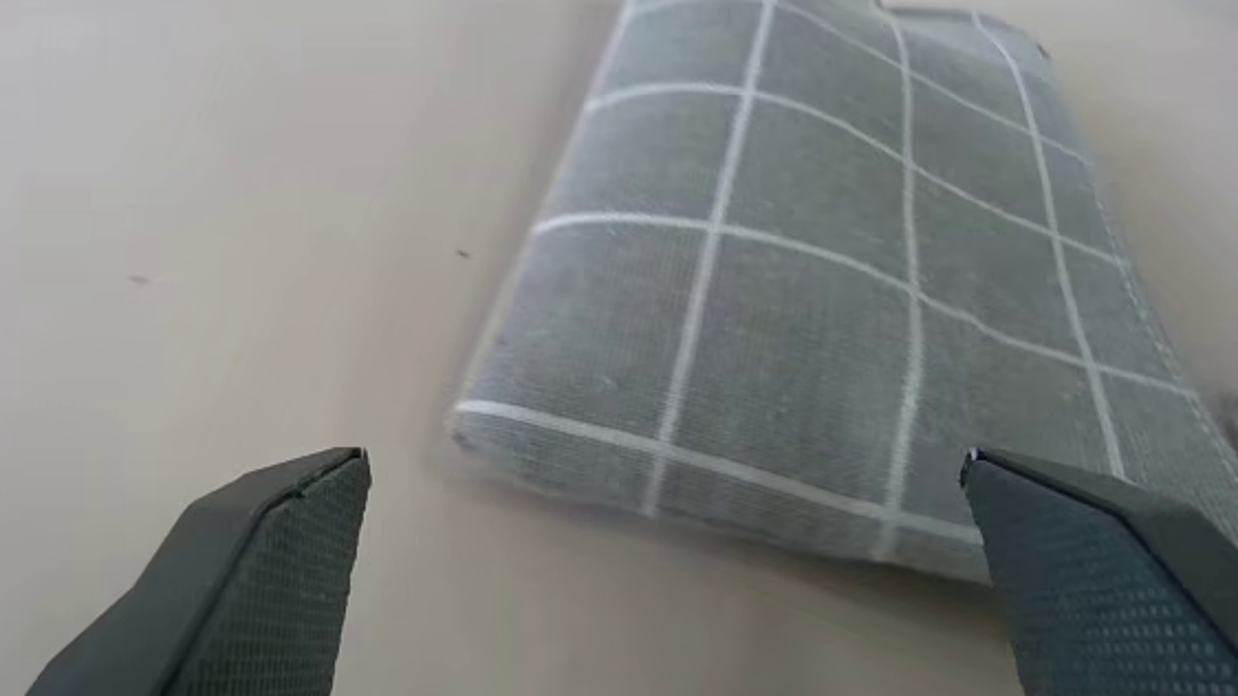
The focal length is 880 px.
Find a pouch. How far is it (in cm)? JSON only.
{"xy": [871, 355], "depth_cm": 13.6}
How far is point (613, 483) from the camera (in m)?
0.12
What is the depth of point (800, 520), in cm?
12.2
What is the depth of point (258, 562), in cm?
7.2
